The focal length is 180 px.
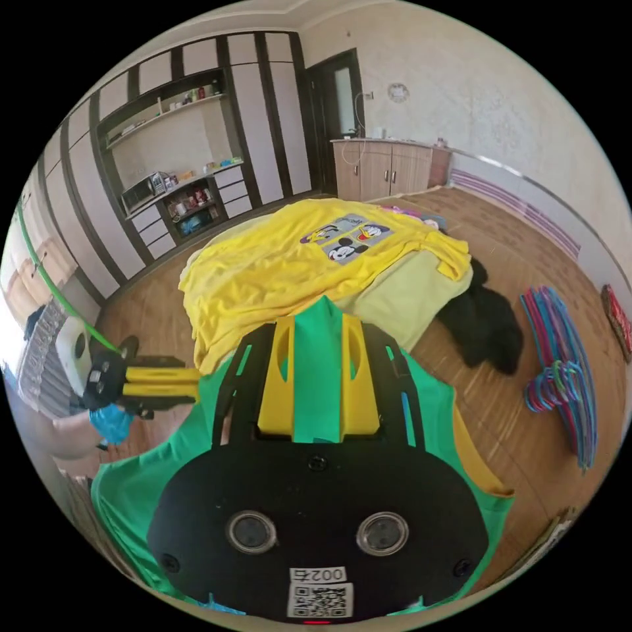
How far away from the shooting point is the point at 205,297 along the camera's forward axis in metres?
0.381

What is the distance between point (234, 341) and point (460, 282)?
1.508 feet

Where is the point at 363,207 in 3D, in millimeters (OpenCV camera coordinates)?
(169, -424, 606)

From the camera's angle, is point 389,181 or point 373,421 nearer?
point 373,421

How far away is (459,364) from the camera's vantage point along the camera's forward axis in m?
0.294

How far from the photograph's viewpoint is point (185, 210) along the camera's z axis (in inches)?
83.18

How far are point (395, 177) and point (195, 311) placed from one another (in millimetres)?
1901

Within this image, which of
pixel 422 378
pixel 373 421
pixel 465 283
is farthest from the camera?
pixel 465 283

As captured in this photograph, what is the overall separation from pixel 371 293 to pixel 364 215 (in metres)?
0.371

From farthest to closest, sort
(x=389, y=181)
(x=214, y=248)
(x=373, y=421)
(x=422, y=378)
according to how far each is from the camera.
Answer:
1. (x=389, y=181)
2. (x=214, y=248)
3. (x=422, y=378)
4. (x=373, y=421)

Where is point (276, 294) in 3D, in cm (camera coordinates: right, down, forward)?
(-9.0, -5.3, 37.7)

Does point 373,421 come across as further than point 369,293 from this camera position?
No

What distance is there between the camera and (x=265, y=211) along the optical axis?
253.8cm

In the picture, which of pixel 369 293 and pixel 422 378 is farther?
pixel 369 293

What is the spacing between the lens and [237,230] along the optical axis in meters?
0.561

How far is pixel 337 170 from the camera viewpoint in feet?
5.845

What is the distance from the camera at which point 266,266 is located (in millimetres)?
419

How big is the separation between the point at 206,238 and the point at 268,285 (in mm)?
2849

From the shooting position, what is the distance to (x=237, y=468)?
0.041 meters

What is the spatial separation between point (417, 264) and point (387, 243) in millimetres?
128

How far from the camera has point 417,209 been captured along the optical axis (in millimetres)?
811

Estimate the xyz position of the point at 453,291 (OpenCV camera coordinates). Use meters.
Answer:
(0.268, -0.056, 0.307)

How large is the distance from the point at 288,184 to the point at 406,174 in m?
1.982
